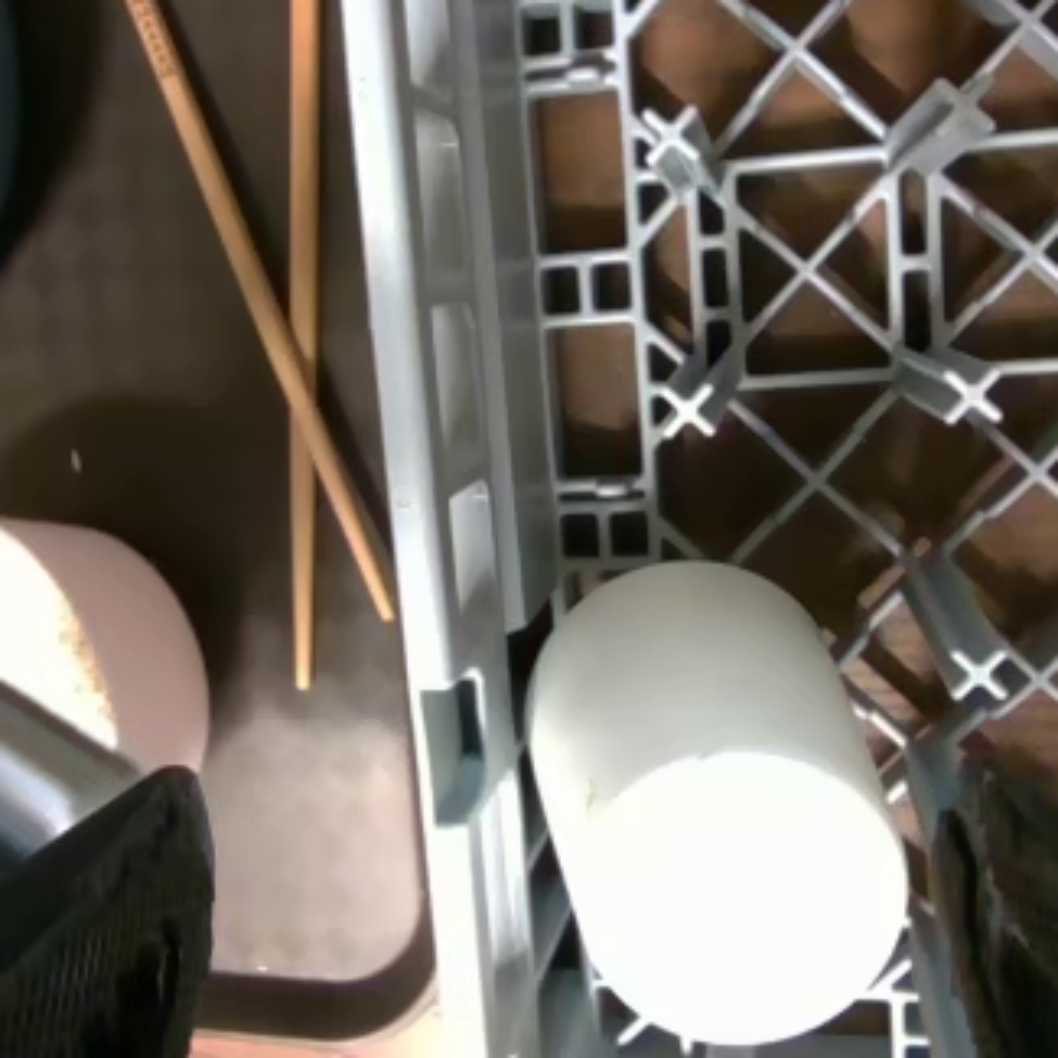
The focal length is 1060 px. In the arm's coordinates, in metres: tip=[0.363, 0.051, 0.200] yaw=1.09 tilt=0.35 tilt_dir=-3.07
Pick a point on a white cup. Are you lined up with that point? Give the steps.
White cup: at (701, 760)
Where the gripper would land: (697, 503)
Gap right in the picture ~ 0.008 m
Gap up in the picture ~ -0.025 m
Picture right, in the arm's axes = (cos(yaw), sin(yaw)) = (cos(1.09), sin(1.09)) = (0.462, 0.887)
Picture up, in the arm's axes = (-sin(yaw), cos(yaw)) = (-0.887, 0.462)
Move = gap right * picture right + gap up * picture up = 0.008 * (0.462, 0.887) + (-0.025) * (-0.887, 0.462) = (0.026, -0.004) m
New position = tip + move = (0.363, 0.051) + (0.026, -0.004) = (0.389, 0.047) m
Distance to move = sqrt(0.026**2 + (-0.004)**2) = 0.026 m
Lined up (within 0.02 m)? 0.026 >= 0.02, so no
